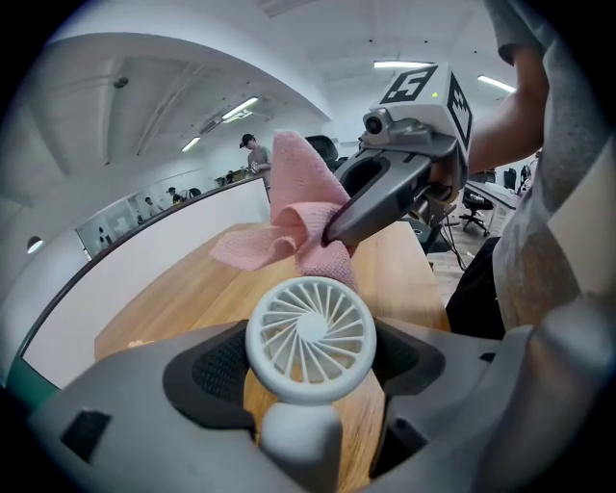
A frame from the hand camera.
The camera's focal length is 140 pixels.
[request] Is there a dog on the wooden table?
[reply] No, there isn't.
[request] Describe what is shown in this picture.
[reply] In a large white office, one gripper holds a small pale handheld fan over a wooden table while a second gripper, held by a person, grips a pink cloth.
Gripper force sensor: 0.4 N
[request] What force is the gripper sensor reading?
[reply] The gripper force sensor reads 0.4 N.
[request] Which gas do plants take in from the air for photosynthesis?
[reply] Carbon dioxide
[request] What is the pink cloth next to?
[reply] The pink cloth is next to the round head of the small fan.
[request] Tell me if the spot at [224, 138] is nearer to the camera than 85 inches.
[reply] no
